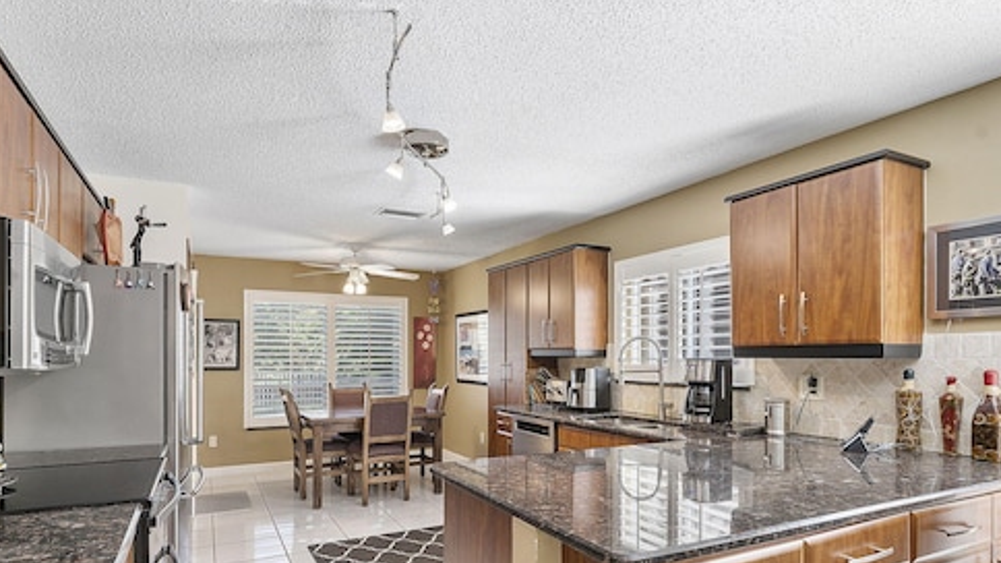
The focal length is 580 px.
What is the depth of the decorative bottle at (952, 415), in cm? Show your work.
Edges: (951, 375), (951, 455)
True size ≈ 33.6 cm
Size in the image = 455 − 375 = 80 px
Depth = focal length × true size / size in the image = 580 × 33.6 / 80 = 243.6 cm
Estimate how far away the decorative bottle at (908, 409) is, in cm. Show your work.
Edges: (908, 367), (908, 450)
True size ≈ 36.5 cm
Size in the image = 450 − 367 = 83 px
Depth = focal length × true size / size in the image = 580 × 36.5 / 83 = 255.1 cm
